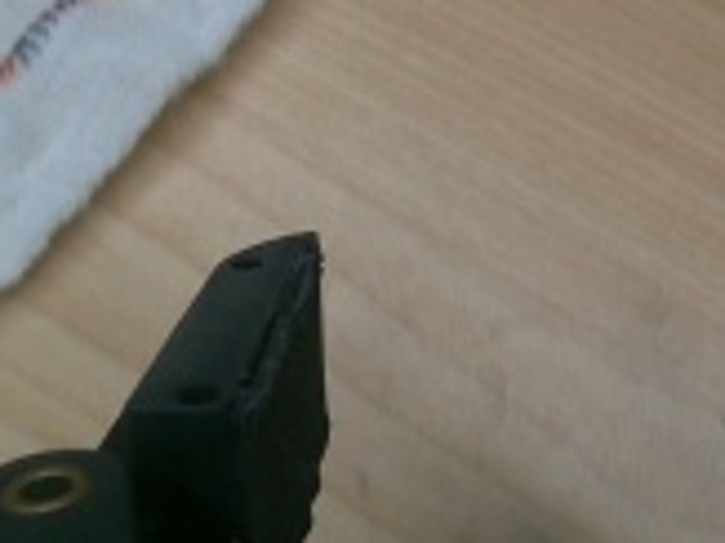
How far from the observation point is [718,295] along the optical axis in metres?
0.15

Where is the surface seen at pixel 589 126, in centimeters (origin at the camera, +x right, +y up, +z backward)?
(4.0, 2.5, -16.4)

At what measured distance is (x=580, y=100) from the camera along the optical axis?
167mm

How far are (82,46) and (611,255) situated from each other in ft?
0.32

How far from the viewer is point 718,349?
0.477 ft

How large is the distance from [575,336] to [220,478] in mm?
87

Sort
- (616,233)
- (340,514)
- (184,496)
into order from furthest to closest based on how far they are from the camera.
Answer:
(616,233), (340,514), (184,496)

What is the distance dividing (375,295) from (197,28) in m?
0.06

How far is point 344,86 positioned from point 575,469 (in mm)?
76

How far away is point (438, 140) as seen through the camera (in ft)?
0.53

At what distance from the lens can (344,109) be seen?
6.53 inches

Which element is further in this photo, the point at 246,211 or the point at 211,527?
the point at 246,211

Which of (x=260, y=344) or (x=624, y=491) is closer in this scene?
(x=260, y=344)

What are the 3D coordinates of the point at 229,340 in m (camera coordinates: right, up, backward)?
(-0.011, -0.006, -0.080)

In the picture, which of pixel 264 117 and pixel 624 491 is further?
pixel 264 117

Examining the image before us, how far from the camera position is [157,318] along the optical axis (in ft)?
0.48

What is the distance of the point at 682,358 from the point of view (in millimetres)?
145

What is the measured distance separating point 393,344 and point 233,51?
0.204 ft

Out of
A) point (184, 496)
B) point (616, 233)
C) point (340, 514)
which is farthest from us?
point (616, 233)

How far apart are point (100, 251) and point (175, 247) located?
11 mm

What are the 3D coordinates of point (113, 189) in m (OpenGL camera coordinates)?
(-0.039, 0.013, -0.158)

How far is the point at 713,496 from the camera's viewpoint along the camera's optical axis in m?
0.14

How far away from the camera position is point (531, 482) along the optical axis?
136 mm
